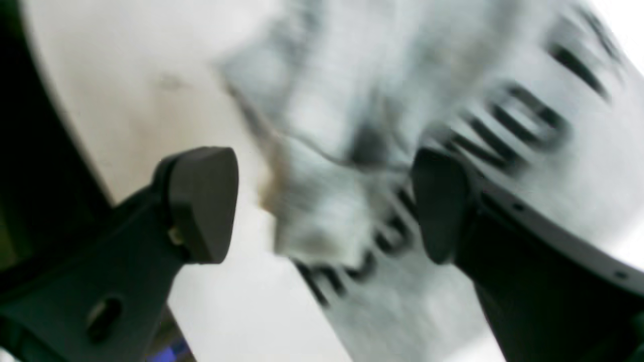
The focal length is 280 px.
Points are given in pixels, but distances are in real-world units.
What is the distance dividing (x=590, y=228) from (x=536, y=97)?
0.093 meters

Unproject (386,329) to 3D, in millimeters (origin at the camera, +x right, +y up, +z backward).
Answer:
(44, -104, -193)

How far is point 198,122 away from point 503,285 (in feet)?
0.735

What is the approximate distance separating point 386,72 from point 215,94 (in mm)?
134

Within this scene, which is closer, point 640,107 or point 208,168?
point 208,168

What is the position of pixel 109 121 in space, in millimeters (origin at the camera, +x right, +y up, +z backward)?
(-184, 51, -234)

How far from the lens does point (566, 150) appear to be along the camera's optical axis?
0.183 metres

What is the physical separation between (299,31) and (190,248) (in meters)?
0.189

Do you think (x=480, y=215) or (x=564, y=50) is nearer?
(x=480, y=215)

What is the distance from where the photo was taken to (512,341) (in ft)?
0.207

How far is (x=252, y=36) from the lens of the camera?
21.7 cm

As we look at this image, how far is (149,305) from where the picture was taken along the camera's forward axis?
68 mm

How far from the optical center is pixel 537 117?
186 millimetres

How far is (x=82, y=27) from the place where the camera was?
241 mm

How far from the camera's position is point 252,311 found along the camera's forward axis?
0.208 metres

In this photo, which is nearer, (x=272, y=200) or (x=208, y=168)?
(x=208, y=168)

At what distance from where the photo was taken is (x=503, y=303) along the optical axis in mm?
65

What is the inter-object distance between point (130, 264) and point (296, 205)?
0.474ft

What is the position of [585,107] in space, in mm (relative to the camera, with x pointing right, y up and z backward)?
(176, 49, -182)

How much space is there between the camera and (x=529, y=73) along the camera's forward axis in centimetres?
18.8

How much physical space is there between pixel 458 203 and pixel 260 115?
0.171 m
